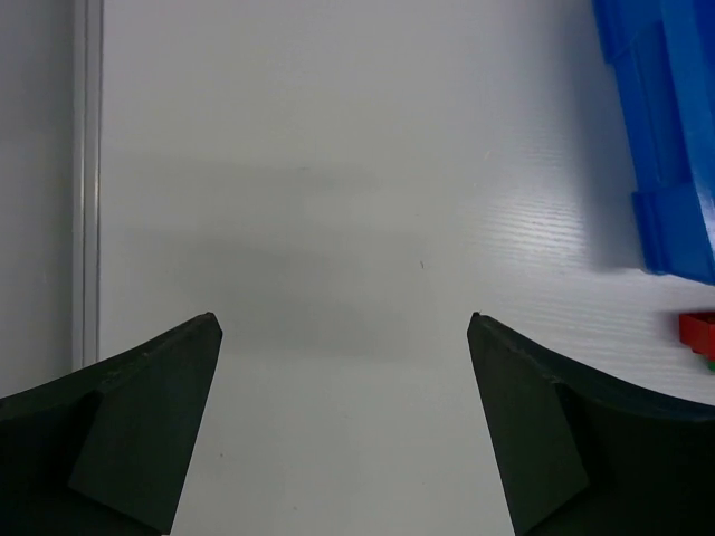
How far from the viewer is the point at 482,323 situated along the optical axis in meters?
0.133

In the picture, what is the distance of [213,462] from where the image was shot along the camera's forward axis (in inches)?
13.44

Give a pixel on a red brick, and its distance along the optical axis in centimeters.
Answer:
(697,333), 26.2 centimeters

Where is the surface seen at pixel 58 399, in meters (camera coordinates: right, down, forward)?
(-0.054, 0.023, 0.077)

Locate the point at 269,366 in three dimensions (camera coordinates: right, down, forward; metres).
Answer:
(-0.068, 0.073, 0.325)

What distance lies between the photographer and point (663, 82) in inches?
7.98

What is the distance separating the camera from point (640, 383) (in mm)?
284

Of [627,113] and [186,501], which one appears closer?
[627,113]

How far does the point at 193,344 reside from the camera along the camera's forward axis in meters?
0.127

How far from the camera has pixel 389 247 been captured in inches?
11.86

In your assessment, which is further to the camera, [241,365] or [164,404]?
[241,365]

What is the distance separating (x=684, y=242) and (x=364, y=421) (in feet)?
0.745

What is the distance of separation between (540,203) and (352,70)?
0.152 meters

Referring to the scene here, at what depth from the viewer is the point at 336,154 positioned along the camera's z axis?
301mm

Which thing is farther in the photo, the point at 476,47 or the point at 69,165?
the point at 69,165

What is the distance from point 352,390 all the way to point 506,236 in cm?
15.2

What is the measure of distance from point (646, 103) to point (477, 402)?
0.673ft

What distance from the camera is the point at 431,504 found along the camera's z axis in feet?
1.036
